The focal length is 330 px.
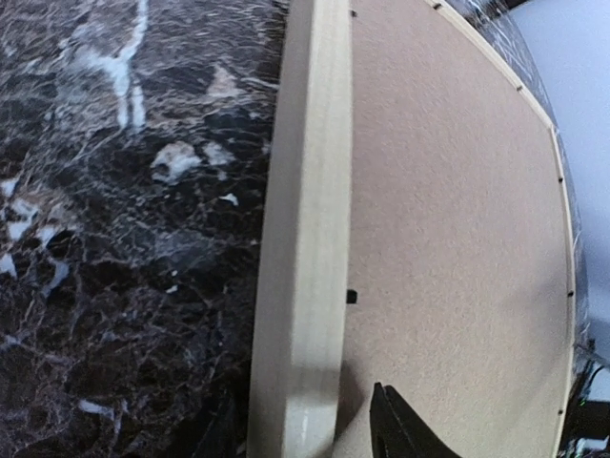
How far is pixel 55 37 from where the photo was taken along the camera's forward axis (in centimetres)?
8.0

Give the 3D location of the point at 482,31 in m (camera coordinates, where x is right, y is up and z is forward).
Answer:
(0.217, 0.232, 0.289)

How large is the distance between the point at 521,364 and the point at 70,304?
254 millimetres

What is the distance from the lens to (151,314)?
0.089 metres

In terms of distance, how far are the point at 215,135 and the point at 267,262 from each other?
4.8 centimetres

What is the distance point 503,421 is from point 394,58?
0.761ft

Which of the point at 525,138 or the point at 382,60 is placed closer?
the point at 382,60

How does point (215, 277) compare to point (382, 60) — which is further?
point (382, 60)

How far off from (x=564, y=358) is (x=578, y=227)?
0.896 ft

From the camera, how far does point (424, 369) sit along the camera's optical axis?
0.126 m

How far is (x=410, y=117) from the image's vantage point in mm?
146

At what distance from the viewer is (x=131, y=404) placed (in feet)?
0.264

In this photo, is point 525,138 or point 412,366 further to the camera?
point 525,138

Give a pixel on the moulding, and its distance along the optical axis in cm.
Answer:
(305, 239), 9.1 cm

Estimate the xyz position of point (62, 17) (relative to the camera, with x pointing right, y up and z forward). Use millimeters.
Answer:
(-86, 78, 81)

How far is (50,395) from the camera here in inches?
2.68

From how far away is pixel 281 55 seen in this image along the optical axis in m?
0.129

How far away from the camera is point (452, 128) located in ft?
0.542
